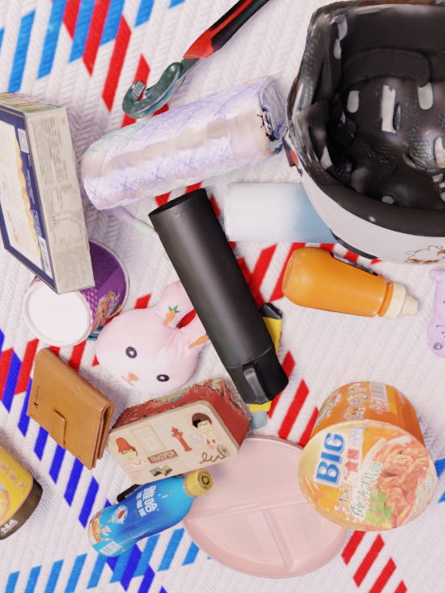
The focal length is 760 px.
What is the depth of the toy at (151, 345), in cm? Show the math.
Edge pixels: (98, 363), (193, 307)
True size ≈ 13.0 cm
Apparent size = √((193 − 98)² + (363 − 307)²) = 110 px
Depth = focal length × true size / apparent size = 760 × 13.0 / 110 = 89.8 cm
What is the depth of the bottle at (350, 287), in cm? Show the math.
Edge pixels: (282, 279), (419, 304)
True size ≈ 15.2 cm
Apparent size = √((419 − 282)² + (304 − 279)²) = 139 px
Depth = focal length × true size / apparent size = 760 × 15.2 / 139 = 83.1 cm
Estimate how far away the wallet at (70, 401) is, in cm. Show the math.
Edge pixels: (43, 348), (90, 468)
True size ≈ 16.2 cm
Apparent size = √((90 − 43)² + (468 − 348)²) = 129 px
Depth = focal length × true size / apparent size = 760 × 16.2 / 129 = 95.4 cm
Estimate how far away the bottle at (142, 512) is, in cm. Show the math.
Edge pixels: (89, 541), (211, 476)
True size ≈ 17.9 cm
Apparent size = √((211 − 89)² + (541 − 476)²) = 138 px
Depth = focal length × true size / apparent size = 760 × 17.9 / 138 = 98.6 cm
